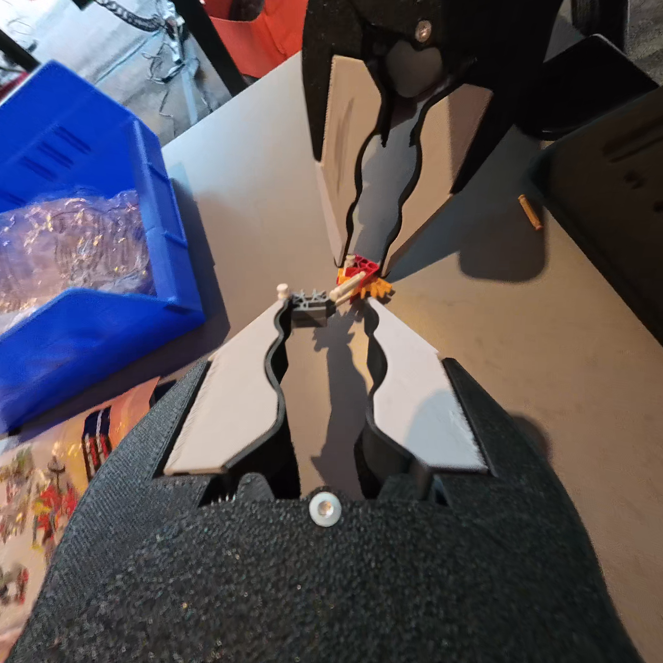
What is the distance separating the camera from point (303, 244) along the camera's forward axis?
227mm

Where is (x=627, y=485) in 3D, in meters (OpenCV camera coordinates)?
(0.145, 0.075, 0.136)

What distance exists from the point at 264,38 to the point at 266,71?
0.157 m

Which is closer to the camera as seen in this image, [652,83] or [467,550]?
[467,550]

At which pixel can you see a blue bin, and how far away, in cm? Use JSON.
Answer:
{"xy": [89, 340], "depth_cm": 19.2}

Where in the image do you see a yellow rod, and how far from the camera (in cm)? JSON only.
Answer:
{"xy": [530, 211], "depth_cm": 17.3}

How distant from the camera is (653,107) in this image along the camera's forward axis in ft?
0.497

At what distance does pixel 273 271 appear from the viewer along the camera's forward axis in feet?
0.755

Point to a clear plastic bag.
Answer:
[71,244]

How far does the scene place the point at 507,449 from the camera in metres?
0.066

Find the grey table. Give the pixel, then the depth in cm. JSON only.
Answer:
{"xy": [502, 358], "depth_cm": 16.5}

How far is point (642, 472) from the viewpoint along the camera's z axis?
0.136 meters

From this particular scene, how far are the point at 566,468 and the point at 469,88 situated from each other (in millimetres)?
187

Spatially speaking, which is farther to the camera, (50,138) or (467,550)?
(50,138)

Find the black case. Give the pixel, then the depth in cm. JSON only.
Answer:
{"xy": [609, 201], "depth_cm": 14.9}

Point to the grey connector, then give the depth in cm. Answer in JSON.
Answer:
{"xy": [310, 305], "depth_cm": 15.8}

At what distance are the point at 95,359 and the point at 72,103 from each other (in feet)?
0.695

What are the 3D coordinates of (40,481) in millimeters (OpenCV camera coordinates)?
(-258, 133, 247)

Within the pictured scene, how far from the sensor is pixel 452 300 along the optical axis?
0.181 m

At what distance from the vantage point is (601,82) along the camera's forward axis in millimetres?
176

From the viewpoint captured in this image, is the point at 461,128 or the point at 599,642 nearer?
the point at 599,642

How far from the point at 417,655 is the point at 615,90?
0.940 ft

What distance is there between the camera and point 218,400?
78mm
